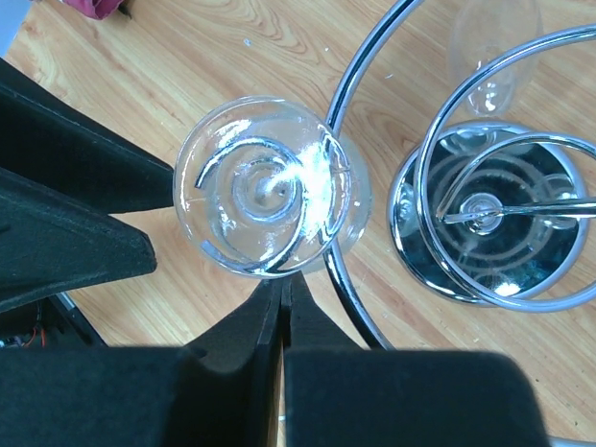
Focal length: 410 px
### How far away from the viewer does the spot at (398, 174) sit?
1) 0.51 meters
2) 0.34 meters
2)

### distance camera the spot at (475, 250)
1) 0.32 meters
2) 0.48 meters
1)

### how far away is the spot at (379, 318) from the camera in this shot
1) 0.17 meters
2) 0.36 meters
2)

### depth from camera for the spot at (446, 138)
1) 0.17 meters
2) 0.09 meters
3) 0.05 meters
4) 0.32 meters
4)

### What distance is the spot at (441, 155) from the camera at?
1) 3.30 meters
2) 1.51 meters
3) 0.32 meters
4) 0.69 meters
3)

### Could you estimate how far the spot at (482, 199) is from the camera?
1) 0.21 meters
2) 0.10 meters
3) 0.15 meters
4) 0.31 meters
4)

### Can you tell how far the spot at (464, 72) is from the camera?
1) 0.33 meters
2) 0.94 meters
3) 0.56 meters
1)

